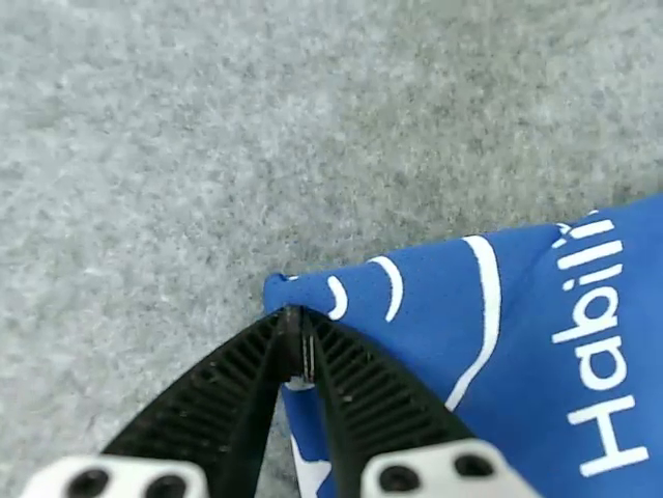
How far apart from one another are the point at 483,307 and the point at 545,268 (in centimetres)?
1.9

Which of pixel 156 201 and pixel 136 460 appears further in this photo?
pixel 156 201

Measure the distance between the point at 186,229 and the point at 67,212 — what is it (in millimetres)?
29

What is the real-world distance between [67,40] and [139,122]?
27mm

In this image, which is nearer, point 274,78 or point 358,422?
point 358,422

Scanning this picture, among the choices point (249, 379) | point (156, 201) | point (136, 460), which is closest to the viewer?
point (136, 460)

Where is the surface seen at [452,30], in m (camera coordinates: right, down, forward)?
(0.036, -0.057, 0.127)

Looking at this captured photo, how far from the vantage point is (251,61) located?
12.3 cm

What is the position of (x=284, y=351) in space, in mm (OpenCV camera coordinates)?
(-8, 26, 116)

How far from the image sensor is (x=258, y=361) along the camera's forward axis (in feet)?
0.349

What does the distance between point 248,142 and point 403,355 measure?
68 mm

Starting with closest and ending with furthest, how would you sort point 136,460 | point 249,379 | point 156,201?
point 136,460
point 249,379
point 156,201

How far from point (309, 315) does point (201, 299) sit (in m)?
0.029

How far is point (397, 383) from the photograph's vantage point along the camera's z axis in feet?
0.320

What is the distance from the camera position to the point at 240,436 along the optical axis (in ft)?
0.280

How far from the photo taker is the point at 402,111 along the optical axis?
0.414 feet

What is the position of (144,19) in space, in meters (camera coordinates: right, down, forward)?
(-0.045, -0.058, 0.121)

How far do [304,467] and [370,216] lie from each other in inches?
2.57

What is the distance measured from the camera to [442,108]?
127mm

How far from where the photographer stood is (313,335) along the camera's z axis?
0.372ft

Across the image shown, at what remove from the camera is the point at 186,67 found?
12.2 cm

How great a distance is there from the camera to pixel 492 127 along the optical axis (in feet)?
0.422
